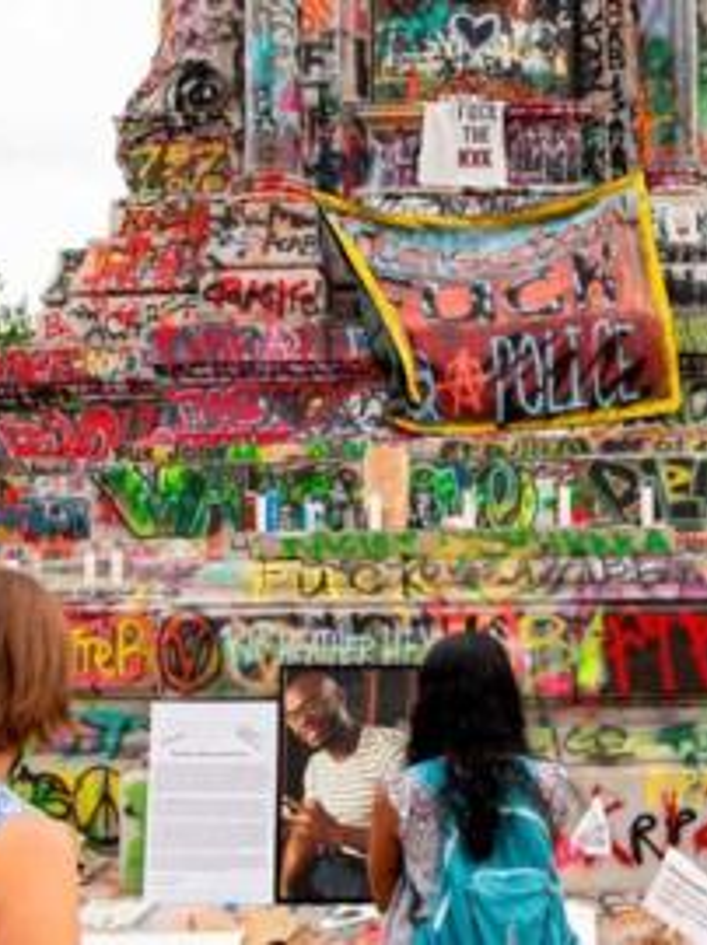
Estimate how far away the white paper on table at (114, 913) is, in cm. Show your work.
Edges: (80, 912), (154, 911)
True size ~ 39.8 cm
Apparent size = sqrt((154 - 80)**2 + (912 - 911)**2) = 74 px
Focal length ~ 1380 px
Depth = focal length * true size / apparent size = 1380 * 39.8 / 74 = 742.2 cm
